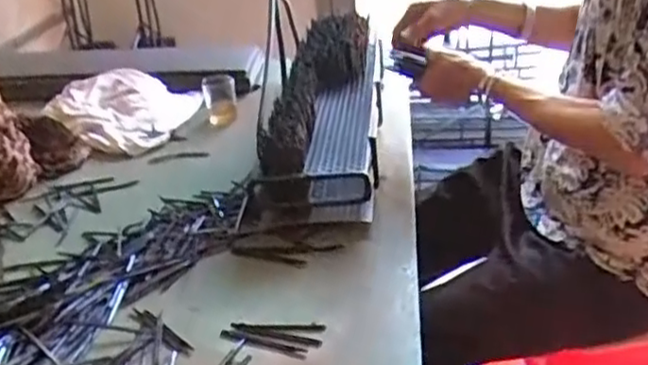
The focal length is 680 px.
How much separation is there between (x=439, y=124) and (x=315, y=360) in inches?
65.22

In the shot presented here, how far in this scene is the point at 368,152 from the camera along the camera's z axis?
0.892m

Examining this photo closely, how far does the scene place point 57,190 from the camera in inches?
40.54

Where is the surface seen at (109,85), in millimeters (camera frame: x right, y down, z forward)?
(-407, -183, 1288)

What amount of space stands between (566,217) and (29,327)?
0.640m

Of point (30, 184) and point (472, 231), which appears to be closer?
point (30, 184)

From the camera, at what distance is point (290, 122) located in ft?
2.919

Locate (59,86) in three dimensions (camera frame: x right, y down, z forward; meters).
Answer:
(-0.524, -0.190, 1.350)

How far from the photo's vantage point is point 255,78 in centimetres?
131.4

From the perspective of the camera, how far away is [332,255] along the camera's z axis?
815 mm

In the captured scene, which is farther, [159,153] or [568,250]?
[159,153]

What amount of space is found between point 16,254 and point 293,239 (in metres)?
0.361

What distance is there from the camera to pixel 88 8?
1.988m

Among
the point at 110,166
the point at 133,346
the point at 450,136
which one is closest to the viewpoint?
the point at 133,346

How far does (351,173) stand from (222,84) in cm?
48.5

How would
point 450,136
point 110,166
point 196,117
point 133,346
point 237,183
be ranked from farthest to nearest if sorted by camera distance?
point 450,136
point 196,117
point 110,166
point 237,183
point 133,346

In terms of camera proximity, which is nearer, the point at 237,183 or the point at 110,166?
the point at 237,183

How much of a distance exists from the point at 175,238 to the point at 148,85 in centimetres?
53.6

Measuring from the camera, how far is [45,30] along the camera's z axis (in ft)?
6.697

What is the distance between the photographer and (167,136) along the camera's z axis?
1174 mm

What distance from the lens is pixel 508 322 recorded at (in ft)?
2.670

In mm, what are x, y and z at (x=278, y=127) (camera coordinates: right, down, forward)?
(-60, -72, 890)

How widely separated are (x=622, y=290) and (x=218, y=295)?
47.2cm
